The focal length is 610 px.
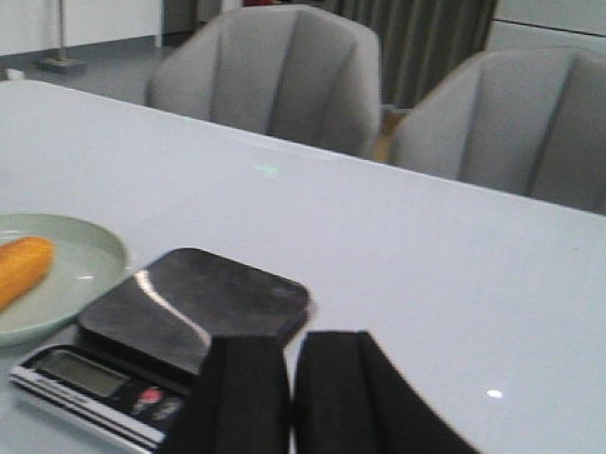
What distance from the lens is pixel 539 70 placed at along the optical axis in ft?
3.618

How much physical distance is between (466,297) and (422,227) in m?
0.151

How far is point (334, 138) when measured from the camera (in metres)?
1.164

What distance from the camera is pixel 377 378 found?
0.091m

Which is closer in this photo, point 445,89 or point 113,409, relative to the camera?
point 113,409

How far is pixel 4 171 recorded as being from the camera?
0.741 meters

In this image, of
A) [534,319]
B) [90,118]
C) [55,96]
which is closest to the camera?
[534,319]

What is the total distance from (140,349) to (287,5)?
40.31 inches

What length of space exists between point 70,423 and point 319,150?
64.2cm

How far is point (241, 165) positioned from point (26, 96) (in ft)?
1.464

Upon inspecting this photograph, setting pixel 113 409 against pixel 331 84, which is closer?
pixel 113 409

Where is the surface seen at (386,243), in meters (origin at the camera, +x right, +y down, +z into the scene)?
(0.091, 0.018, 0.682)

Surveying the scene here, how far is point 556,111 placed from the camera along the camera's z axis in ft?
3.606

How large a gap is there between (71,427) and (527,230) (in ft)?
1.856

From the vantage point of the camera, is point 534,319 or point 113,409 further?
point 534,319

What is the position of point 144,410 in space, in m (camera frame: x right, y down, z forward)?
(-0.098, 0.113, 0.381)

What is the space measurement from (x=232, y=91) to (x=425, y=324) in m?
0.845

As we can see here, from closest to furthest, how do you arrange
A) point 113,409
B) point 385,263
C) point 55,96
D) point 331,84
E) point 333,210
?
point 113,409, point 385,263, point 333,210, point 55,96, point 331,84

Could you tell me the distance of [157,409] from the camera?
383mm

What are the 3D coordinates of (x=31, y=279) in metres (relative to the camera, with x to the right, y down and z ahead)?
(-0.222, 0.043, 0.499)

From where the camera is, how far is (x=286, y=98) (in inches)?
49.45

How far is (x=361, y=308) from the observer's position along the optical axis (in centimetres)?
55.8

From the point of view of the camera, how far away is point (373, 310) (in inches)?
21.90
